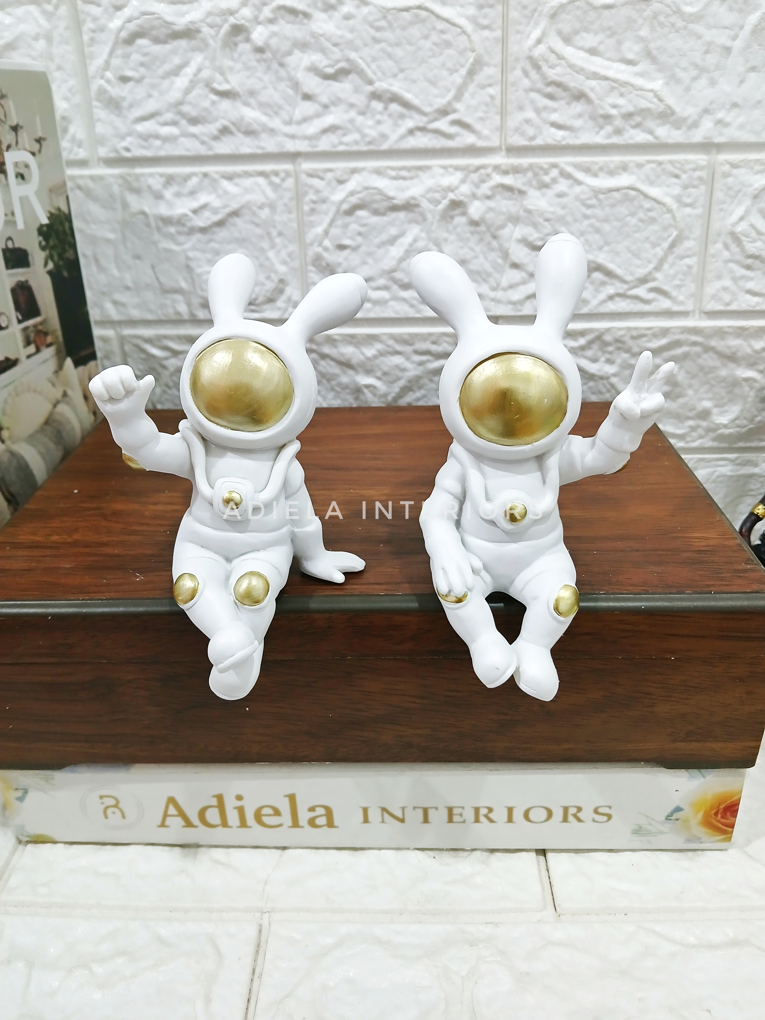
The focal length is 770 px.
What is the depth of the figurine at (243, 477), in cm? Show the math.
Edges: (227, 254), (227, 700)
Physical size ≈ 13.5 cm
Apparent size = 700 - 254 = 446 px
Distance = focal length × physical size / apparent size = 770 × 13.5 / 446 = 23.3 cm
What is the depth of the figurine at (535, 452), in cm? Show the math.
Edges: (541, 250), (556, 693)
Physical size ≈ 13.4 cm
Apparent size = √((556 - 541)² + (693 - 250)²) = 443 px
Distance = focal length × physical size / apparent size = 770 × 13.4 / 443 = 23.3 cm
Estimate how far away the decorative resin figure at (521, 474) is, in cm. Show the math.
Edges: (536, 265), (556, 692)
Physical size ≈ 12.9 cm
Apparent size = √((556 - 536)² + (692 - 265)²) = 427 px
Distance = focal length × physical size / apparent size = 770 × 12.9 / 427 = 23.3 cm
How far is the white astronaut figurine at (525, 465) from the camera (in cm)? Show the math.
Edges: (539, 253), (557, 689)
Physical size ≈ 13.2 cm
Apparent size = √((557 - 539)² + (689 - 253)²) = 436 px
Distance = focal length × physical size / apparent size = 770 × 13.2 / 436 = 23.3 cm
